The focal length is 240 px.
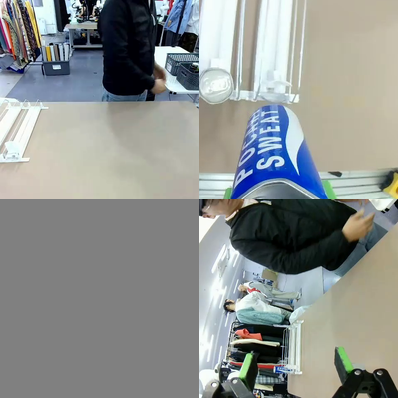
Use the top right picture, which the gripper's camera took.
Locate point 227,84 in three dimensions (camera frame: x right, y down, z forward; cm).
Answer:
(-9.8, -2.2, 32.8)

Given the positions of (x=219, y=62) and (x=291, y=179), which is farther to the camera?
(x=219, y=62)

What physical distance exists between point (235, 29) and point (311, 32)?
0.536 ft

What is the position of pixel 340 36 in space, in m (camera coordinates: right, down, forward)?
(0.099, -0.147, 0.549)

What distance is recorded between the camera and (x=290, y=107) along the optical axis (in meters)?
0.515

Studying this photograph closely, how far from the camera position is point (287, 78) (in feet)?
1.664

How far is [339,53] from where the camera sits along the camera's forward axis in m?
0.551

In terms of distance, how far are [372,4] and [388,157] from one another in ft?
1.343

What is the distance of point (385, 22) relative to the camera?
23.51 inches

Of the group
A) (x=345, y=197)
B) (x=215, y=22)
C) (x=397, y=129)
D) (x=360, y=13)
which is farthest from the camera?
(x=345, y=197)

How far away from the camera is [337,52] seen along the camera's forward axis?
1.802ft

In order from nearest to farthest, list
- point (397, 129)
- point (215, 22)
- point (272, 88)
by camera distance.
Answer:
1. point (215, 22)
2. point (272, 88)
3. point (397, 129)

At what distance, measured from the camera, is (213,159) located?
0.462 m

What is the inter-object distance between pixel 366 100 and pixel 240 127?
0.311 meters

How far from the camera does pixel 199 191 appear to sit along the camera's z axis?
58.4 centimetres

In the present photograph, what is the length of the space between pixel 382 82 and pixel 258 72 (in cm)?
32.3

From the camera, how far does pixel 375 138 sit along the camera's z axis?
2.005ft

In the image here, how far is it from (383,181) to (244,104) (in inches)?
24.28

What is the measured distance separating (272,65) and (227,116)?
0.138 m

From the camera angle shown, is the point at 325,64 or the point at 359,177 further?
the point at 359,177

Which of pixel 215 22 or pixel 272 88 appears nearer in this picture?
pixel 215 22

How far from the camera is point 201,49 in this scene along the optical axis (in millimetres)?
431

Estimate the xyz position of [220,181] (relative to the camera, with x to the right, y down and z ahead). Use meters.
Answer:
(-0.210, 0.222, 0.605)
